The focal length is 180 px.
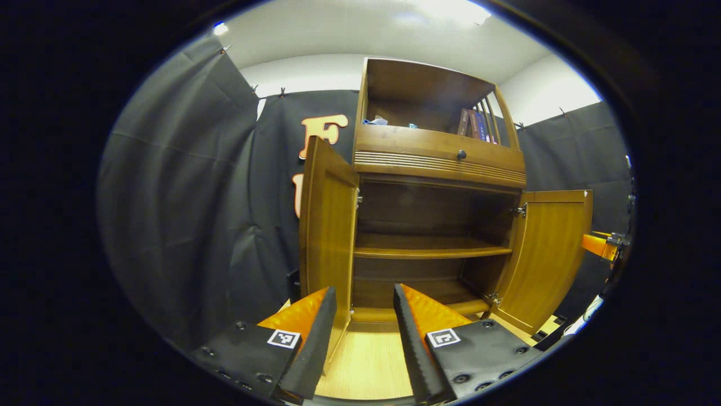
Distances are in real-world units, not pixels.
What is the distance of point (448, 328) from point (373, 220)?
72.0 centimetres

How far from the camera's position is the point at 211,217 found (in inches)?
24.16

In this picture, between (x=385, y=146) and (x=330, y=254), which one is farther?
(x=385, y=146)

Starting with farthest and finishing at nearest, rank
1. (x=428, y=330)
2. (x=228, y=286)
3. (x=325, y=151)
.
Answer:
(x=228, y=286), (x=325, y=151), (x=428, y=330)

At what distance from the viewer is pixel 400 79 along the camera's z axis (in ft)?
1.983

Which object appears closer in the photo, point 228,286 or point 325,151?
point 325,151

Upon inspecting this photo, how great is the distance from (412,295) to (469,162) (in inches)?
17.49

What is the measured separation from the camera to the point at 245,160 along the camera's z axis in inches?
33.02

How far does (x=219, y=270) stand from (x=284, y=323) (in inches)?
34.89

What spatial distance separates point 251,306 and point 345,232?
37.24 inches

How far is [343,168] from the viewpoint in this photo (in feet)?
0.958

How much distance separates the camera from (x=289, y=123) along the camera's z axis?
37.45 inches

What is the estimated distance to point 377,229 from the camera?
0.786 m

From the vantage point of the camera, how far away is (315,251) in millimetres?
198

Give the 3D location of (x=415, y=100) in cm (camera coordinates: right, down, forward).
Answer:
(28.7, -61.8, 74.6)

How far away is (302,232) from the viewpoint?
17.7cm

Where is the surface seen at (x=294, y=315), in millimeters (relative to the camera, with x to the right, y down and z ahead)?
(-41, 79, 89)
